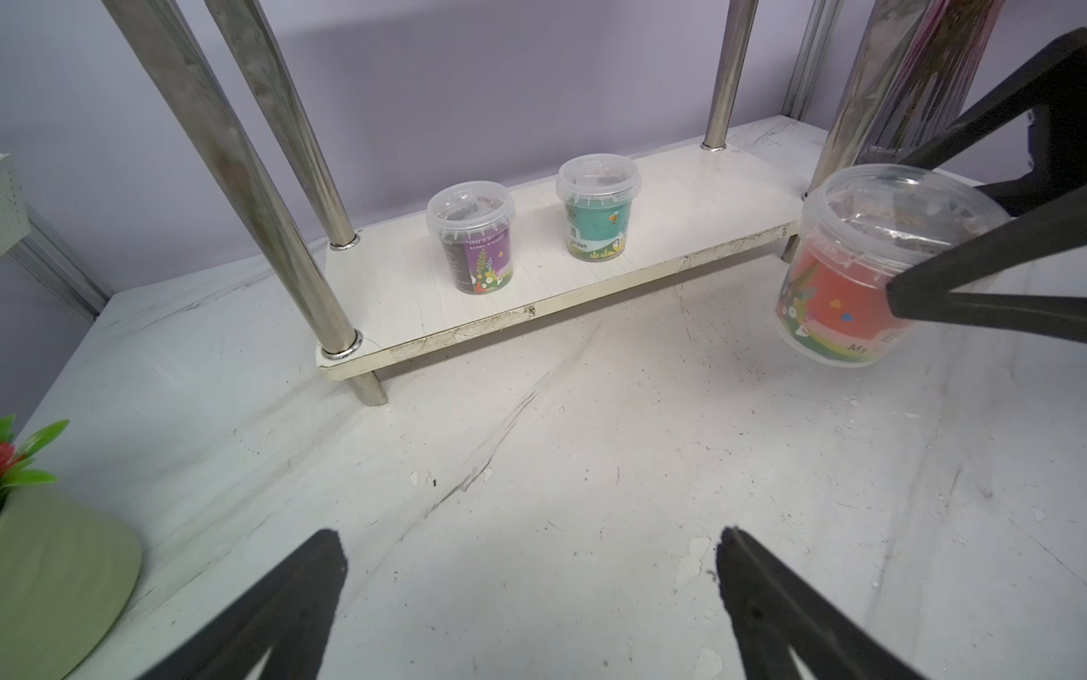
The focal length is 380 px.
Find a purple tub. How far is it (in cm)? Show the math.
Pixel: (475, 240)
Opposite edges: (444, 252), (512, 220)
Apparent span = sqrt((512 - 444)**2 + (252 - 220)**2) = 75 px
Real span ~ 5.7 cm
Depth = focal length * real span / apparent span = 380 * 5.7 / 75 = 28.9 cm
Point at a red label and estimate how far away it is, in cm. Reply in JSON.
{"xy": [835, 295], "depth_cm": 16.7}
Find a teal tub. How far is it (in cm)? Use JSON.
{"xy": [598, 212], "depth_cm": 30.5}
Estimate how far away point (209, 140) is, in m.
0.189
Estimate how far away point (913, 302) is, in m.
0.141
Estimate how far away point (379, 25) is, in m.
0.473
